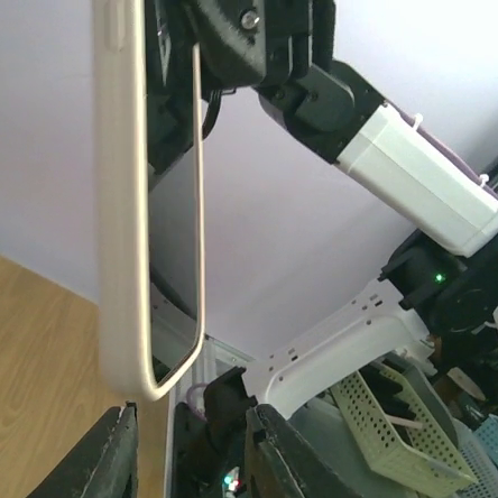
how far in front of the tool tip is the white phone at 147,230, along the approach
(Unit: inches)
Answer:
1in
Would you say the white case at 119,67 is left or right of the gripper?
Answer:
left
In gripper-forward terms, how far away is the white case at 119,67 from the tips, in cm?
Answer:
3cm
